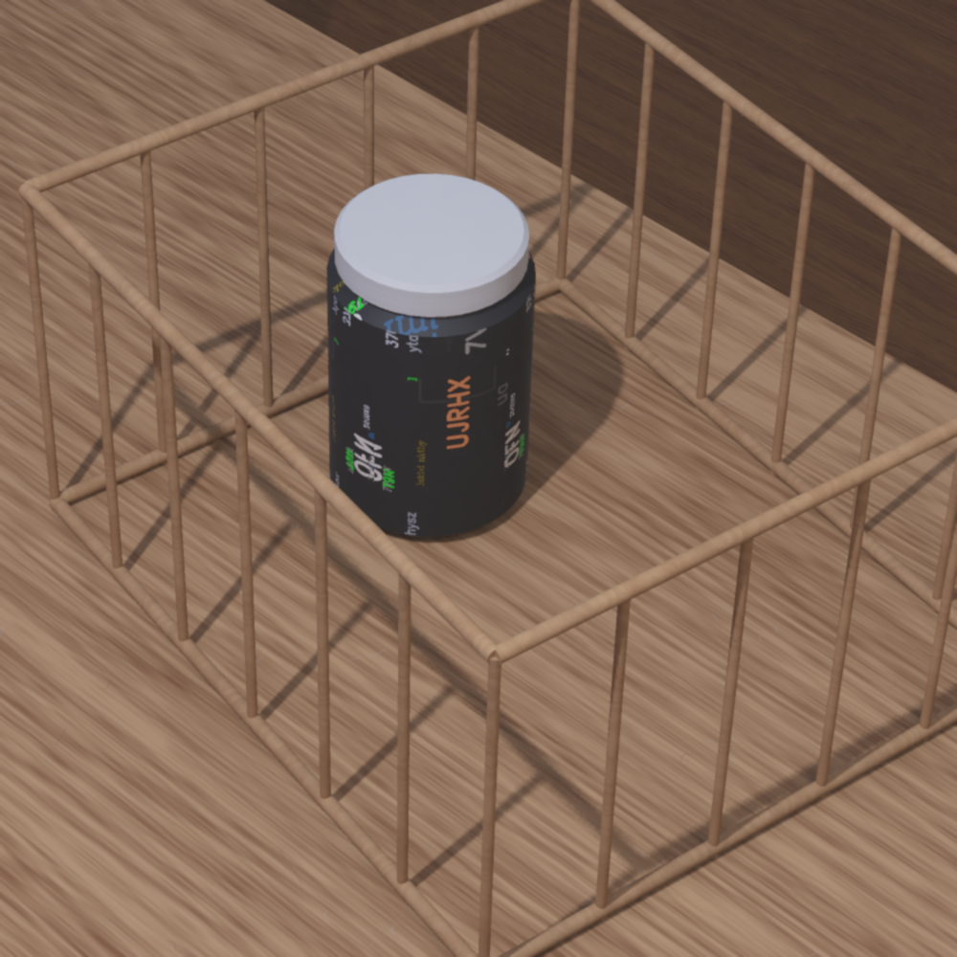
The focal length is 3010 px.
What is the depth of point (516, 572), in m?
1.159
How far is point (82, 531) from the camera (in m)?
1.161
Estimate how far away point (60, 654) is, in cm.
112.0
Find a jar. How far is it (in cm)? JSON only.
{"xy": [430, 353], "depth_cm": 110.3}
